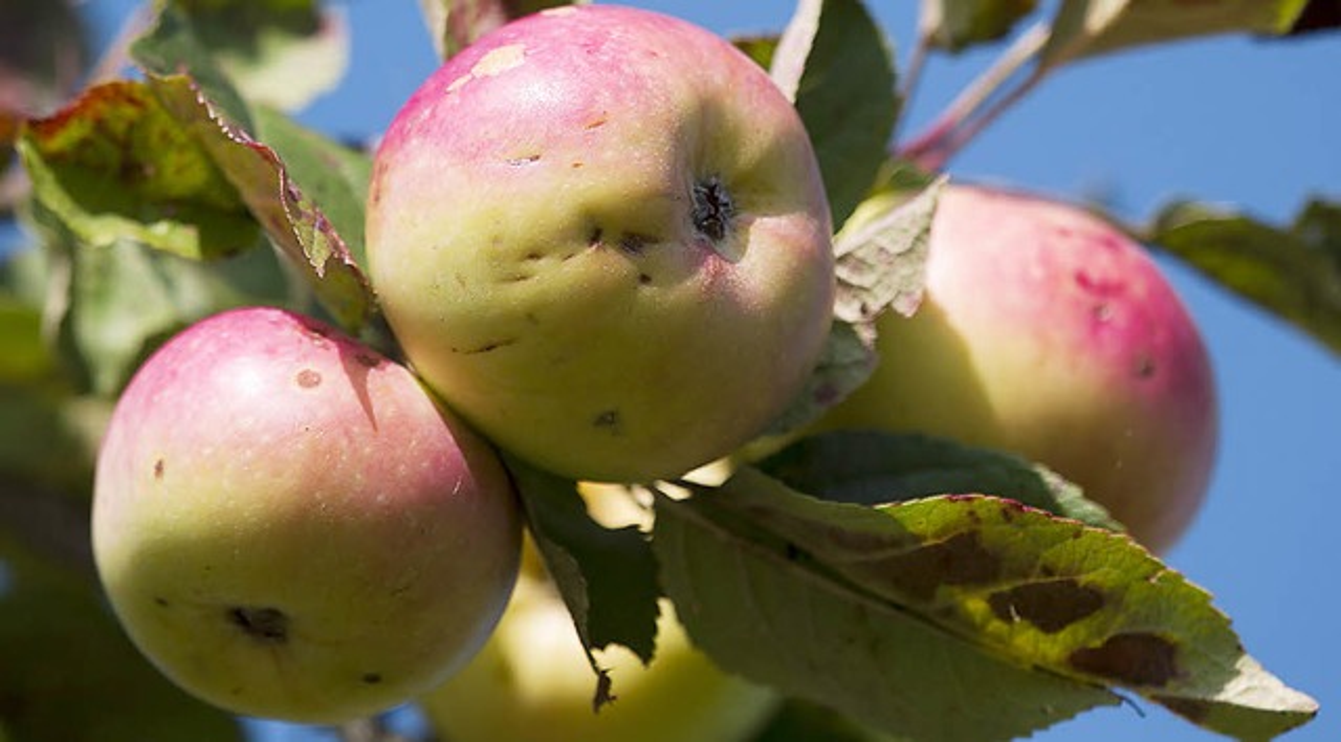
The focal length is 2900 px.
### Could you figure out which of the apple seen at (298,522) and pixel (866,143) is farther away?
Pixel (866,143)

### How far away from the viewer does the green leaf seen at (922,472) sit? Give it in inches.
~19.5 inches

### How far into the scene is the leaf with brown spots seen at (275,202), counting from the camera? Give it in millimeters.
~457 millimeters

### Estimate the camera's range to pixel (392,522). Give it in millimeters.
~433 millimeters

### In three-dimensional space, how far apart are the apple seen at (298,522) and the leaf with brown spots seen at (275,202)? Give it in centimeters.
~5.6 centimeters

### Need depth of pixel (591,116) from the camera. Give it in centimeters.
~42.3 centimeters

